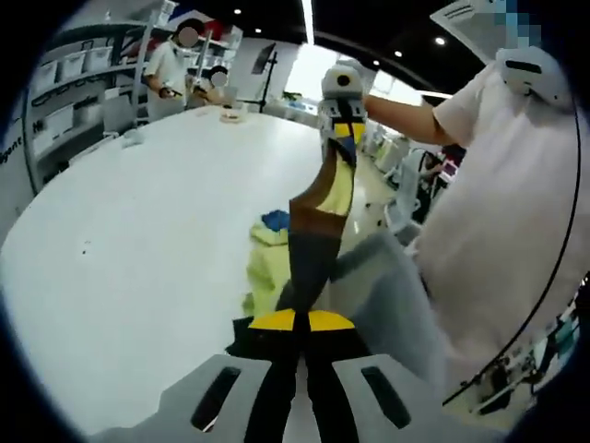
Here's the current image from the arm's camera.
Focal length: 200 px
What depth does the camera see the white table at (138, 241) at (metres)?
0.336 metres.

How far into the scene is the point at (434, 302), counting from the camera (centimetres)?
26.4 centimetres.

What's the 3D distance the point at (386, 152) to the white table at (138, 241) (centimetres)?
463.1 centimetres.

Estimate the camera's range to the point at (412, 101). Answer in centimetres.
447.6 centimetres.

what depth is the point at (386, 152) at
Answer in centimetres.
397.9 centimetres.

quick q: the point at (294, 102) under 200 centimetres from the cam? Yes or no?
No.

